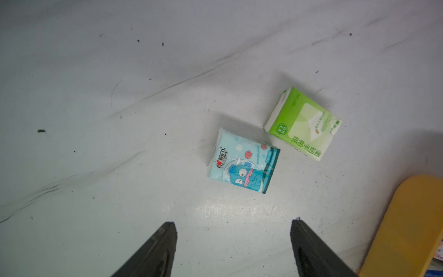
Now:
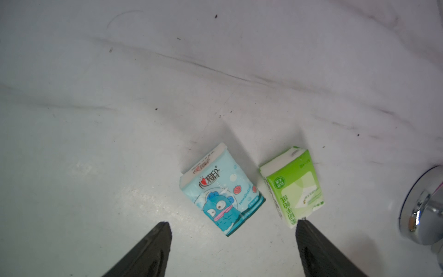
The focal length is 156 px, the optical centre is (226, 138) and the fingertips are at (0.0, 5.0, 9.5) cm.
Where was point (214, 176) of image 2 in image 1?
[224, 154]
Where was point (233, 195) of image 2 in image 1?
[248, 160]
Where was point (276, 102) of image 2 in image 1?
[245, 67]
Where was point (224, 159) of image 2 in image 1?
[224, 138]
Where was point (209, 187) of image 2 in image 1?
[225, 164]
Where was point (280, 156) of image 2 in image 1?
[275, 107]
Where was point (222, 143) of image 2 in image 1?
[220, 128]
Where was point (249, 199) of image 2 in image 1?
[263, 156]
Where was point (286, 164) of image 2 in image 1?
[280, 110]
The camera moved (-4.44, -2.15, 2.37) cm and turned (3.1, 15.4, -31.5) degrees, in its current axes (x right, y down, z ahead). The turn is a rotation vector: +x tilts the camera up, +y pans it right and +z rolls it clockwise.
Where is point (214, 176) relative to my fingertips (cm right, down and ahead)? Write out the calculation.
Match in image 1: (224, 154)
Lens distortion: small
Without the rotation = (224, 154) rotated by (-3.1, -15.4, 31.5) degrees = (172, 148)
Disparity in x = 172 - 214 = -42 px
Pixels from centre = 172 - 226 = -54 px
Depth = (focal length × move right - pixels from centre × move ahead) / disparity = (156 × (-4.44) - (-54) × 2.37) / (-42) = (-692.64 - (-127.98)) / (-42) = -564.66 / (-42) = 13.4 cm
Right of the camera ≈ -1.1 cm
Down from the camera ≈ 3.1 cm
Offset = (right, down, depth) - fingertips = (-1.1, 3.1, 13.4) - (0.0, 5.0, 9.5) = (-1.1, -1.9, 3.9) cm
Between the fingers? no
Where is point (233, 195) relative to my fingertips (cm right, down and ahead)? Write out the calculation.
Match in image 1: (248, 160)
Lens distortion: small
Without the rotation = (248, 160) rotated by (-3.1, -15.4, 31.5) degrees = (191, 166)
Disparity in x = 191 - 233 = -42 px
Pixels from centre = 191 - 226 = -35 px
Depth = (focal length × move right - pixels from centre × move ahead) / disparity = (156 × (-4.44) - (-35) × 2.37) / (-42) = (-692.64 - (-82.95)) / (-42) = -609.69 / (-42) = 14.5 cm
Right of the camera ≈ 0.6 cm
Down from the camera ≈ 5.0 cm
Offset = (right, down, depth) - fingertips = (0.6, 5.0, 14.5) - (0.0, 5.0, 9.5) = (0.6, 0.0, 5.0) cm
Between the fingers? no
